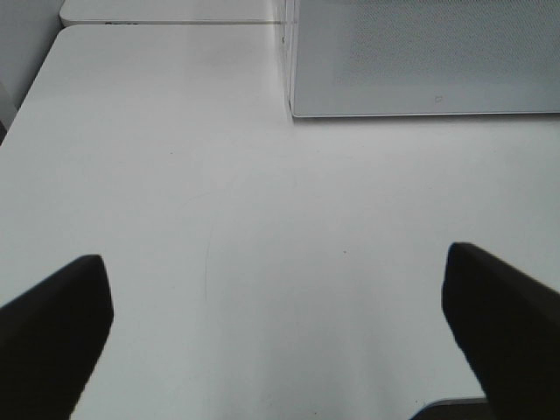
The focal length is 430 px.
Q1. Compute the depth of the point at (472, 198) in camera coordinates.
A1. 0.447 metres.

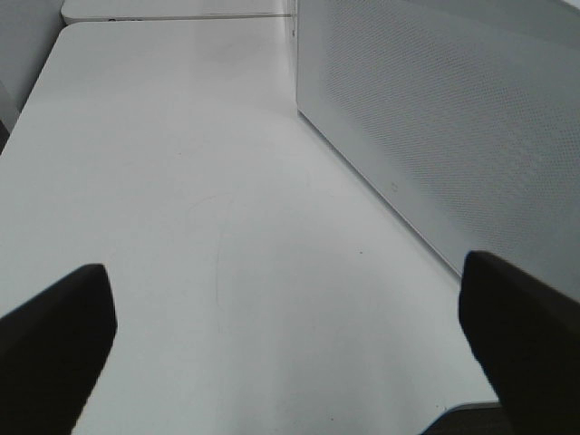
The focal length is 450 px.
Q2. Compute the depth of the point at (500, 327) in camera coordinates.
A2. 0.105 metres.

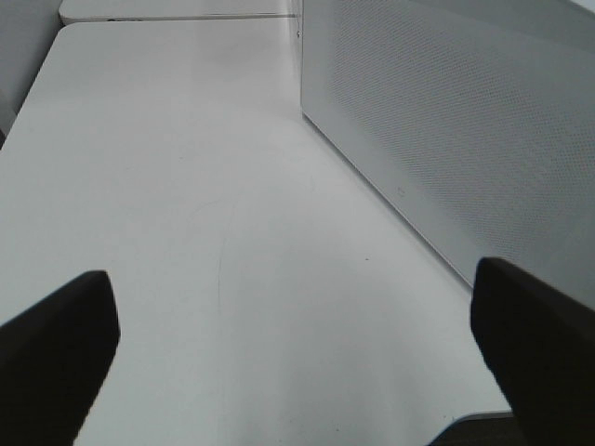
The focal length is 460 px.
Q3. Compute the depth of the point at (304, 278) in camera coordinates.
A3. 0.408 metres.

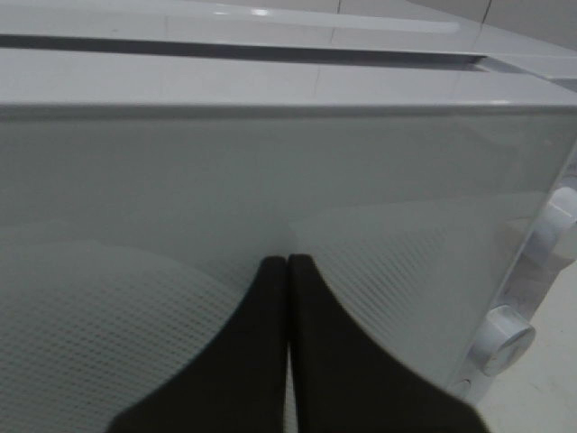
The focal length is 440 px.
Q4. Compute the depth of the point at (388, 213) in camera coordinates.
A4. 0.131 metres.

